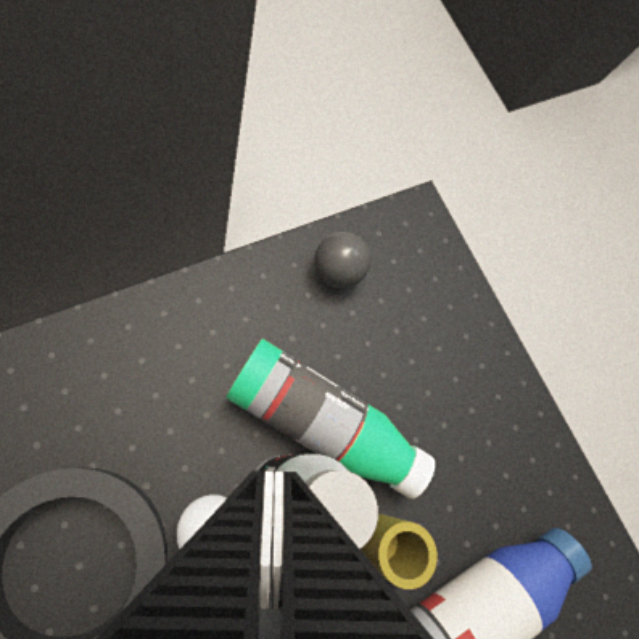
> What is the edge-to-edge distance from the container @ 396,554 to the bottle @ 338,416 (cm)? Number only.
1.4
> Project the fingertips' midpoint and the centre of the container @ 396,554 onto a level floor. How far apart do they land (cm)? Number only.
10.4
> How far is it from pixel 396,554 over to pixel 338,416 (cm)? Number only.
10.2
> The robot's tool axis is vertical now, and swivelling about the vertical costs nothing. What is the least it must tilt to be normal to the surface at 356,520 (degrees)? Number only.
0
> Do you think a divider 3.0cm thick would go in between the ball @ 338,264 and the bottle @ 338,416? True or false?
true
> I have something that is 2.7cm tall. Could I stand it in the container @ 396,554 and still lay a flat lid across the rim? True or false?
true
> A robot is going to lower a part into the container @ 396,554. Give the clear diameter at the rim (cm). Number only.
2.5
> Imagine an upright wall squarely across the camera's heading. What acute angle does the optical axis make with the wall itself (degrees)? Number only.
22
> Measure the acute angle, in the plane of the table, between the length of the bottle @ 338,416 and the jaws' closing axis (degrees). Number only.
29
